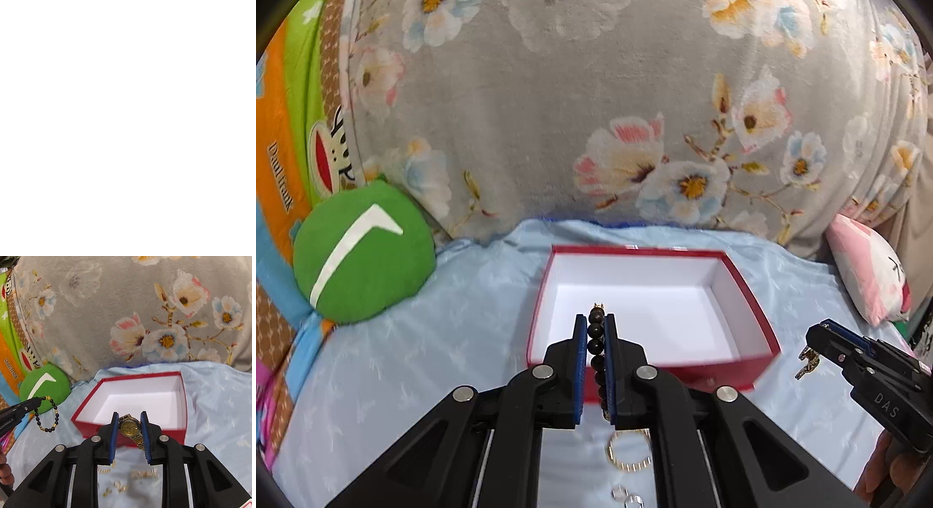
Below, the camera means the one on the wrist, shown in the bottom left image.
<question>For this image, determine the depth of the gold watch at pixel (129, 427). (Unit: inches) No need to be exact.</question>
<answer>approximately 4 in</answer>
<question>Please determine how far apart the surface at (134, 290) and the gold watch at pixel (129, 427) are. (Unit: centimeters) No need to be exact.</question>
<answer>approximately 46 cm</answer>
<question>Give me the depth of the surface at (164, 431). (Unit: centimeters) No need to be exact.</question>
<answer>approximately 22 cm</answer>
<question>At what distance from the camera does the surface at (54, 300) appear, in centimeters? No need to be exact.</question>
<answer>approximately 40 cm</answer>
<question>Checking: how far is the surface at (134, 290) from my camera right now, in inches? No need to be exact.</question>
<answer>approximately 14 in</answer>
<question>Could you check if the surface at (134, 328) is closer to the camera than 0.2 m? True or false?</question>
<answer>false</answer>
